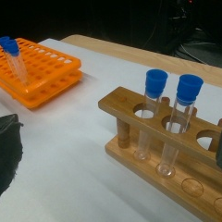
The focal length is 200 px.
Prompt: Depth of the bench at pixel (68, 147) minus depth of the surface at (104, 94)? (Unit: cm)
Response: -8.5 cm

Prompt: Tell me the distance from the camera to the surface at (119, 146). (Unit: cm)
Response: 24.5 cm

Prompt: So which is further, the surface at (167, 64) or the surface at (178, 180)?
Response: the surface at (167, 64)

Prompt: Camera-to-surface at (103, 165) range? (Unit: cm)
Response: 24.6 cm

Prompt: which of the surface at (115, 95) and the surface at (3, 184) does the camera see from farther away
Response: the surface at (115, 95)

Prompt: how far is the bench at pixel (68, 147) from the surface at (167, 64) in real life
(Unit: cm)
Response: 30.3 cm

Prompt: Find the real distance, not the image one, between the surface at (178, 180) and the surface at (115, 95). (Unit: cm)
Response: 10.6 cm

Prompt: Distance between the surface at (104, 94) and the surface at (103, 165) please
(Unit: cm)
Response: 14.6 cm

